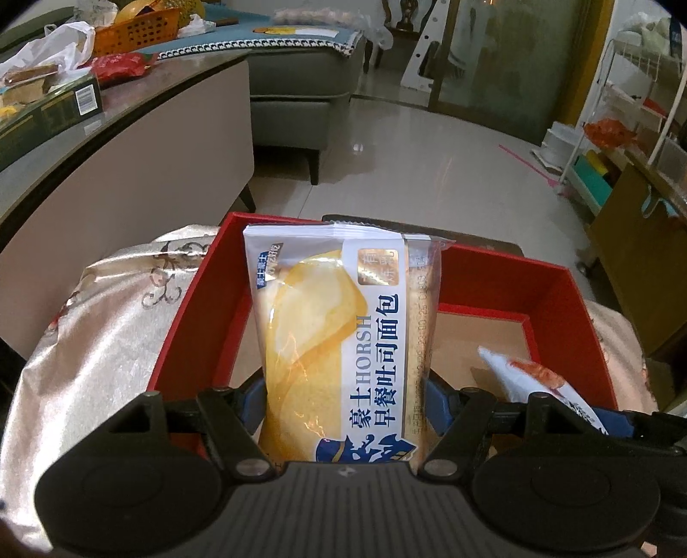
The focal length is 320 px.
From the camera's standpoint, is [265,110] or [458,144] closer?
[265,110]

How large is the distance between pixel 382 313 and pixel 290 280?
0.133ft

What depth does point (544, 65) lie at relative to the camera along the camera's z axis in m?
1.078

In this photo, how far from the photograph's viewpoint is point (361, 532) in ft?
0.140

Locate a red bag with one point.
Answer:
(120, 64)

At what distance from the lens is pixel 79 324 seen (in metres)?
0.193

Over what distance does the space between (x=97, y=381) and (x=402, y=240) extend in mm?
244

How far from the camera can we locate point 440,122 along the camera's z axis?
4.421ft

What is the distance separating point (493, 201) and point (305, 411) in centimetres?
101.0

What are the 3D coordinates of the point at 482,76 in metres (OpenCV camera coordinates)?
(0.728, -1.177, 1.281)

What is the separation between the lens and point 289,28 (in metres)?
0.537

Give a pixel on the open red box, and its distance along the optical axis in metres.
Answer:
(558, 283), 0.234 metres

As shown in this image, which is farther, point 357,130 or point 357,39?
point 357,130

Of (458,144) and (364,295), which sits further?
(458,144)

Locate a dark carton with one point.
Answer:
(47,115)

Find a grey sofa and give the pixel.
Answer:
[300,81]

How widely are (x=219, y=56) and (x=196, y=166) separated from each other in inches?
8.21

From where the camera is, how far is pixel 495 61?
3.897 feet

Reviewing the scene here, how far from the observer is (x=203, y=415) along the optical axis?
80 millimetres

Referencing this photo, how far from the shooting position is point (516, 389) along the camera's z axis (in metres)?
0.163

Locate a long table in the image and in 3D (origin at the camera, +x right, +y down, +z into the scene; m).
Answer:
(142, 142), at (-0.234, -0.179, 0.280)

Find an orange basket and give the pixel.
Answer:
[137, 30]

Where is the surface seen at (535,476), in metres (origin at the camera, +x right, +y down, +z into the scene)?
(0.039, 0.037, 0.050)
